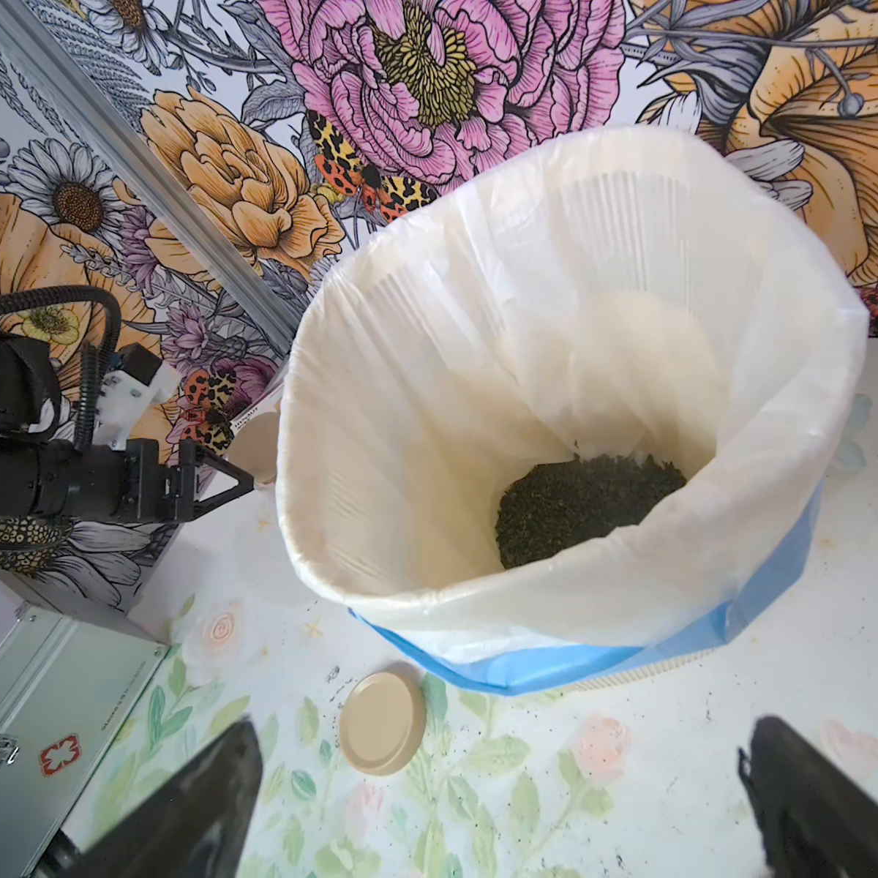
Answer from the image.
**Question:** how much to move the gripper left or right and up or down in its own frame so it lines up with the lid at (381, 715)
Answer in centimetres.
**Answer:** 11.5cm left, then 31.2cm down.

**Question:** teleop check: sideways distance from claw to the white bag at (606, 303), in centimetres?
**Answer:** 7.1cm right.

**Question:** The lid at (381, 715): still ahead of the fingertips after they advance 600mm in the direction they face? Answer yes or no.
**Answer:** No.

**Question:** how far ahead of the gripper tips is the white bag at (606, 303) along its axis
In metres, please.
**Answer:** 0.299m.

